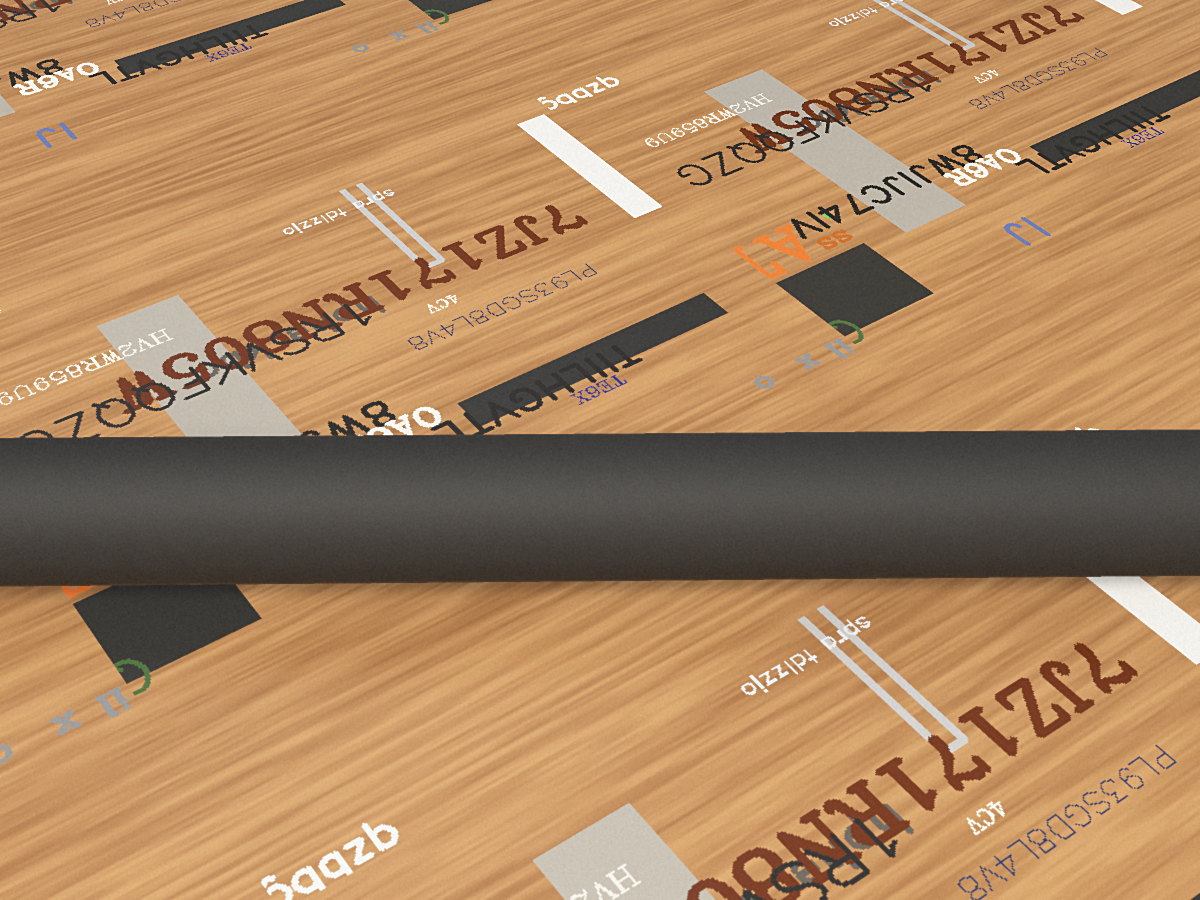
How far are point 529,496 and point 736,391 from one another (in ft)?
0.228

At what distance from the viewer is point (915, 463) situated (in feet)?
0.952

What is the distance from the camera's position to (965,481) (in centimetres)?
28.9

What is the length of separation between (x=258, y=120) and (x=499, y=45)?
0.212ft

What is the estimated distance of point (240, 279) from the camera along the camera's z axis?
0.367 metres

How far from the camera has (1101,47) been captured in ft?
1.442

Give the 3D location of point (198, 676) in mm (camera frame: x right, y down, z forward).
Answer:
(-65, 37, 289)

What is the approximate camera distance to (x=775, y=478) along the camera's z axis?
11.37 inches

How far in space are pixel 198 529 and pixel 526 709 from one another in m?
0.060

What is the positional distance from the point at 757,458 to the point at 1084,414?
8.2 cm

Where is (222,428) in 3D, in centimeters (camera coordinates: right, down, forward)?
(-7.1, -0.4, 33.3)

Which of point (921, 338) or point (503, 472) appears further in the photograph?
point (921, 338)

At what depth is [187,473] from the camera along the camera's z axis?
0.943ft

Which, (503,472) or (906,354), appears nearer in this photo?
(503,472)

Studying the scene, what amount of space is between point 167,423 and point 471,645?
8.1 centimetres

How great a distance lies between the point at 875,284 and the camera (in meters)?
0.368

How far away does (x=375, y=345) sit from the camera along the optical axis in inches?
13.84

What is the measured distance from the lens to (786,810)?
270 mm

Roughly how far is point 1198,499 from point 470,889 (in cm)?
13.3

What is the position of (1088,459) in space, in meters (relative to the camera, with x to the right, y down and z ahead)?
(0.080, 0.002, 0.291)

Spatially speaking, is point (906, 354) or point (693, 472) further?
point (906, 354)
